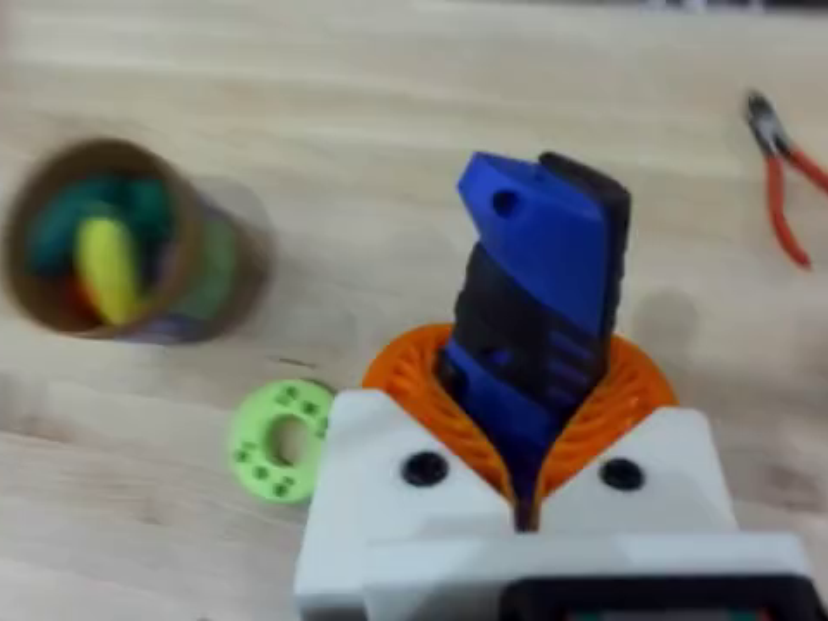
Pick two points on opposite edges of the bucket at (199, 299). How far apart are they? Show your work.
Physical size ~ 13.3 cm
Opposite edges: (62, 334), (187, 182)
Size in pixels = sqrt((187 - 62)**2 + (334 - 182)**2) = 197 px
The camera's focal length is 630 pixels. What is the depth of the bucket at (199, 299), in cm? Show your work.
Distance = focal length * physical size / size in pixels = 630 * 13.3 / 197 = 42.5 cm
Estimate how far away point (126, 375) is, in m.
0.51
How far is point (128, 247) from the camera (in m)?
0.43
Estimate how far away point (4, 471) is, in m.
0.50
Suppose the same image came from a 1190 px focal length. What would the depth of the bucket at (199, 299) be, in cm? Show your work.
Distance = focal length * physical size / size in pixels = 1190 * 13.3 / 197 = 80.3 cm
